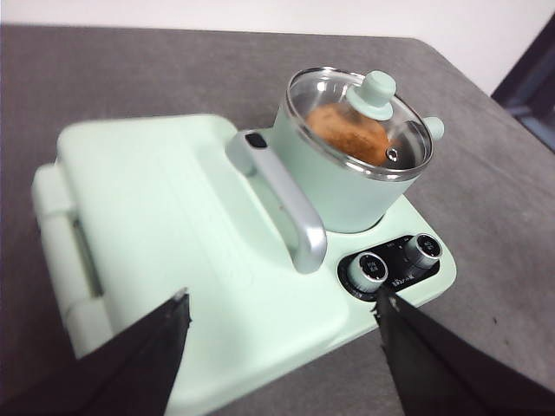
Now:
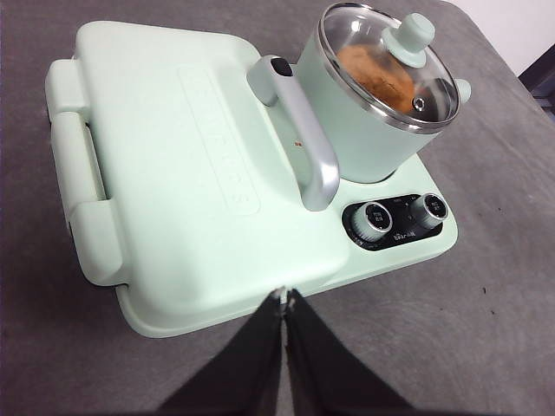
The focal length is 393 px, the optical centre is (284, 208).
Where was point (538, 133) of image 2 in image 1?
[521, 150]
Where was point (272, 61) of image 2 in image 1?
[247, 136]
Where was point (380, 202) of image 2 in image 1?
[373, 250]
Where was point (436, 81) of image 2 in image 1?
[408, 124]
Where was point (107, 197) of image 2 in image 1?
[100, 292]
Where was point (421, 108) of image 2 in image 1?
[395, 158]
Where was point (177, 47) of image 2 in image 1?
[155, 134]
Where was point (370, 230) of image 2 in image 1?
[367, 282]
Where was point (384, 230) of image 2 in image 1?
[381, 279]
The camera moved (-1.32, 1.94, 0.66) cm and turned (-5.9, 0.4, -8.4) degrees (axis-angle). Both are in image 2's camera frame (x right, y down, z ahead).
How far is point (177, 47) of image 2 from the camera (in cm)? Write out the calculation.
In image 1: (155, 134)
Lens distortion: small
Without the rotation = (155, 134) rotated by (5.9, -0.4, 8.4) degrees = (164, 72)
Shift in y = 72 - 47 = 25 px
Pixels from centre = 72 - 208 = -136 px
Depth = (focal length * move down - pixels from centre * move ahead) / shift = (393 * 1.94 - (-136) * 0.66) / 25 = (762.42 - (-89.76)) / 25 = 852.18 / 25 = 34.1 cm
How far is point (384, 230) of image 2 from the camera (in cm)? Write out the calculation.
In image 1: (381, 279)
Lens distortion: small
Without the rotation = (381, 279) rotated by (5.9, -0.4, 8.4) degrees = (368, 251)
Shift in y = 251 - 230 = 21 px
Pixels from centre = 251 - 208 = 43 px
Depth = (focal length * move down - pixels from centre * move ahead) / shift = (393 * 1.94 - 43 * 0.66) / 21 = (762.42 - 28.38) / 21 = 734.04 / 21 = 35.0 cm
